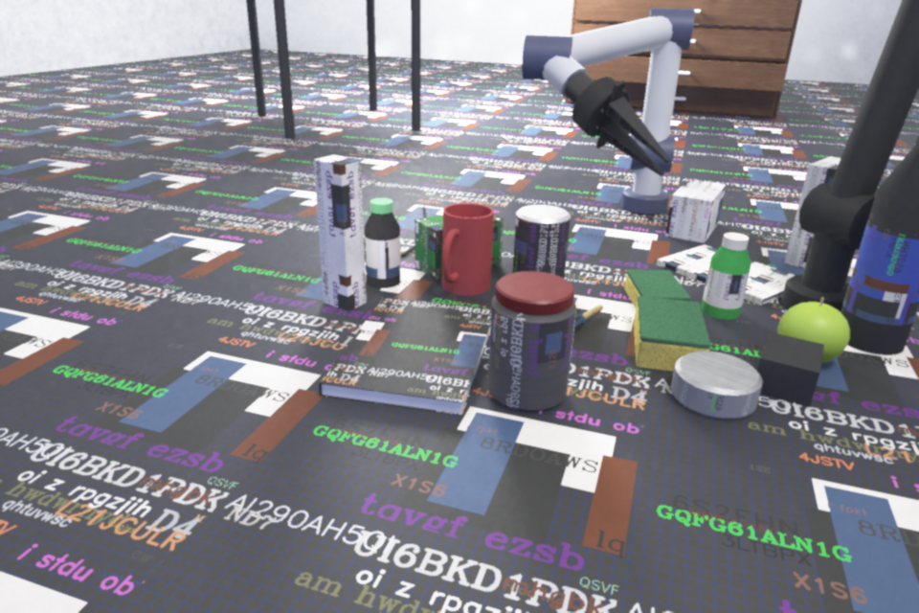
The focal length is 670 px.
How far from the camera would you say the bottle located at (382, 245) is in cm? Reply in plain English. I'd say 90.7 centimeters.
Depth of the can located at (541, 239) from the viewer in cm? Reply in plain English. Roughly 88.8 centimeters.
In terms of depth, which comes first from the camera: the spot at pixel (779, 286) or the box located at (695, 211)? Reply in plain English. The spot at pixel (779, 286), by the look of it.
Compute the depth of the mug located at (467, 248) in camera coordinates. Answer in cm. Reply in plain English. It's about 89.2 centimeters away.
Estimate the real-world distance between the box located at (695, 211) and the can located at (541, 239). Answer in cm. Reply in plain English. They're about 38.3 centimeters apart.
